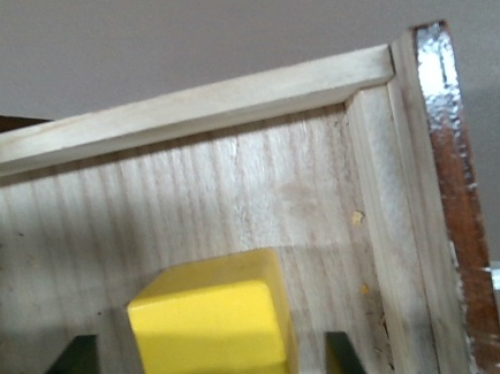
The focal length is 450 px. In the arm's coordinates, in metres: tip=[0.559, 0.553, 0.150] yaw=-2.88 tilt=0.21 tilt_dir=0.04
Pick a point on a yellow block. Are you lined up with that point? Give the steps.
Yellow block: at (216, 340)
Where the gripper would land: (212, 346)
Error right in the image ≈ 0.007 m
Error up in the image ≈ 0.012 m
Image right, in the arm's axes = (cos(yaw), sin(yaw)) = (cos(-2.88), sin(-2.88)) = (-0.966, -0.259)
Image up, in the arm's axes = (-sin(yaw), cos(yaw)) = (0.259, -0.966)
Move = error right × image right + error up × image up = 0.007 × (-0.966, -0.259) + 0.012 × (0.259, -0.966) = (-0.004, -0.013) m
Goal = tip + move = (0.559, 0.553) + (-0.004, -0.013) = (0.555, 0.540) m
Length of the move = √((-0.004)² + (-0.013)²) = 0.014 m
Lined up (within 0.02 m)? 0.014 < 0.02, so yes
